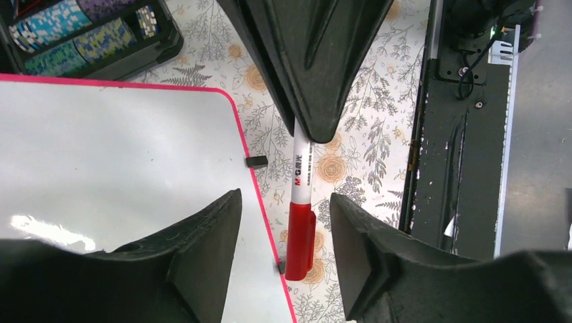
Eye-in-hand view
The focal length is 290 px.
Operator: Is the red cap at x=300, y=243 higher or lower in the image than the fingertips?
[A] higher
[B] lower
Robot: B
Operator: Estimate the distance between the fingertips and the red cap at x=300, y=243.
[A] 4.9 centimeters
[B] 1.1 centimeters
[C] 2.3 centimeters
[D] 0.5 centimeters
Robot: C
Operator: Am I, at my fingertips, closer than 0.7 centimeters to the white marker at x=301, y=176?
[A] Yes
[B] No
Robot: B
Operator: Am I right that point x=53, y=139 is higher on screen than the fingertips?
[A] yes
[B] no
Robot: A
